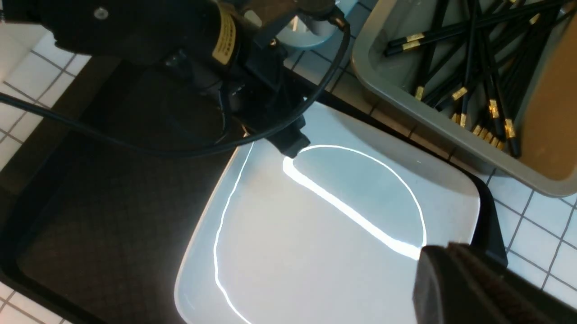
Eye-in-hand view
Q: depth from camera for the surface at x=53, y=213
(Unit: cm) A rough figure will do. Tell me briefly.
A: 37 centimeters, roughly.
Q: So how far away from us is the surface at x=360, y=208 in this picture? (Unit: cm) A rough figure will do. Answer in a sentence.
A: The camera is 40 centimeters from the surface at x=360, y=208.
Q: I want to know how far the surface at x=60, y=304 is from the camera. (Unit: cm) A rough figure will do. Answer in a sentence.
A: I'd say 35 centimeters.
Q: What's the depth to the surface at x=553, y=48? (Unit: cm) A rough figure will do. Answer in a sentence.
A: The camera is 47 centimeters from the surface at x=553, y=48.
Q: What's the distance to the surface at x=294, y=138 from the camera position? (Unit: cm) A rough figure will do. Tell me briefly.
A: Around 35 centimeters.
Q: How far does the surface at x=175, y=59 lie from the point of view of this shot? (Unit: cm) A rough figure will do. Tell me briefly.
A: Somewhere near 23 centimeters.
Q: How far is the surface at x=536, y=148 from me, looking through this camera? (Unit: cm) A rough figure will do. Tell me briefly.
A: 41 centimeters.
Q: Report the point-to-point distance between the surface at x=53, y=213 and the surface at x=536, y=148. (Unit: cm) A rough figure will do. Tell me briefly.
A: Roughly 46 centimeters.
